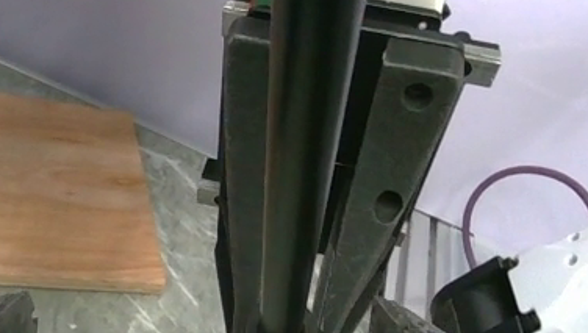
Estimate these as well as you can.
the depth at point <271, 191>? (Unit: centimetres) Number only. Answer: 11.0
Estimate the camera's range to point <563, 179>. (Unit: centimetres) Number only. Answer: 68.3
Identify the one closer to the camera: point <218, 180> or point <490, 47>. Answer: point <490, 47>
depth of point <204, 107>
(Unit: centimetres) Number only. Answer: 69.8
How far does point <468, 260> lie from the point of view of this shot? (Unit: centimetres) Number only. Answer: 69.1
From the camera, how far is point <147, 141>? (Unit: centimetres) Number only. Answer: 64.7
